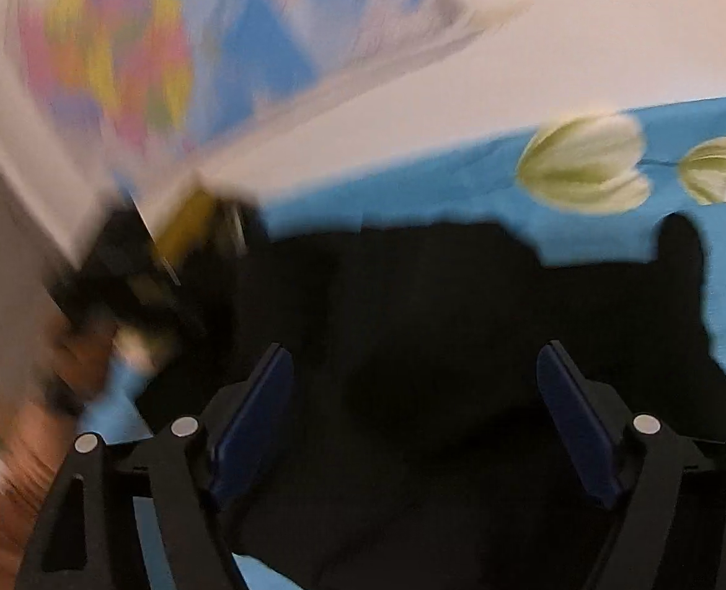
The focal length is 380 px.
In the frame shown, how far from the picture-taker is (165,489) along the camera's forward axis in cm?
5.8

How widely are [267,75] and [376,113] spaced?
0.126 metres

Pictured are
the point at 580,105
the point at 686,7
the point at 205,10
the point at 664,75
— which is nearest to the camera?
the point at 686,7

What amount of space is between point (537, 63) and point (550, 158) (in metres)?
0.084

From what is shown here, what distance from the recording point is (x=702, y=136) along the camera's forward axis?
0.197 m

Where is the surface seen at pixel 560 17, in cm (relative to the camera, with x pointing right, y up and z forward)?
(13.8, 20.0, 19.6)

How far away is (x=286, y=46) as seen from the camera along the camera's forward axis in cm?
30.6

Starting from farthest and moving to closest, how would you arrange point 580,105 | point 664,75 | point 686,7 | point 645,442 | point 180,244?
point 180,244
point 580,105
point 664,75
point 686,7
point 645,442

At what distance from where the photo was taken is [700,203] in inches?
8.89

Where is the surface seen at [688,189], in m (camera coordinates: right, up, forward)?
(0.275, 0.083, 0.230)

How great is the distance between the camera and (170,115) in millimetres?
444

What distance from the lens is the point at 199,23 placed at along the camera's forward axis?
12.15 inches

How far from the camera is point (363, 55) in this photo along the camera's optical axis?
0.950 feet

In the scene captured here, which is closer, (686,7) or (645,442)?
(645,442)

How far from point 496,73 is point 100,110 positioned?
0.639 meters

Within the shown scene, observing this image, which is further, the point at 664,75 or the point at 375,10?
the point at 375,10

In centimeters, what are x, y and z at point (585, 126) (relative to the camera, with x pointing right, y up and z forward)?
(17.9, 13.5, 25.2)

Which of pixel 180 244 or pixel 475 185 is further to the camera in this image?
pixel 180 244

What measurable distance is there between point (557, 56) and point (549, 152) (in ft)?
0.278

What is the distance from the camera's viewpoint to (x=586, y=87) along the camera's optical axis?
231mm

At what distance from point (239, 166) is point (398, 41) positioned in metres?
0.290

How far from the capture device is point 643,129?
22.4 cm

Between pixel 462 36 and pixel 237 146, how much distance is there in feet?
1.037
